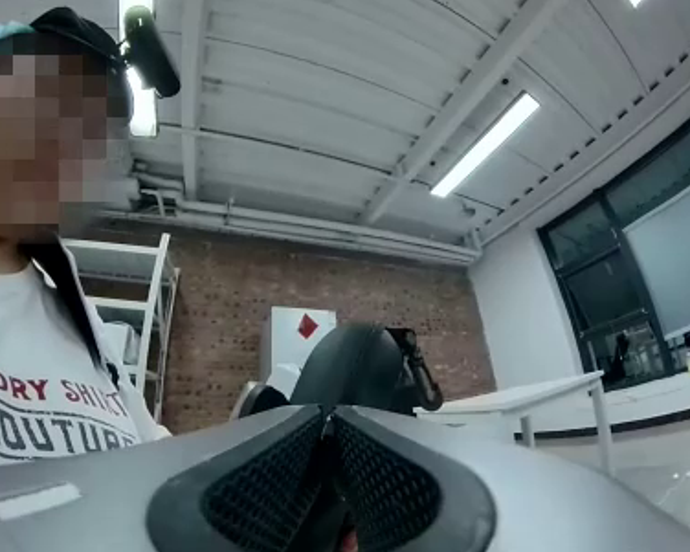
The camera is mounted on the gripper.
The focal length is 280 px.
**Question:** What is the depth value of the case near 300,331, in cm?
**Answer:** Approximately 217.7 centimetres.

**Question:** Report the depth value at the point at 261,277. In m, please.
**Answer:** Approximately 2.935 metres.

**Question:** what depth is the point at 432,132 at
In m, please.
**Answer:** Approximately 2.315 metres.

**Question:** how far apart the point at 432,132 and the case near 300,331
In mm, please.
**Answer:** Approximately 2106 millimetres.

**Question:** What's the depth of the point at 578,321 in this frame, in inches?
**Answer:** Approximately 113.2 inches.

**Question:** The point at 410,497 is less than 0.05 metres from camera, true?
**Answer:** Nope.

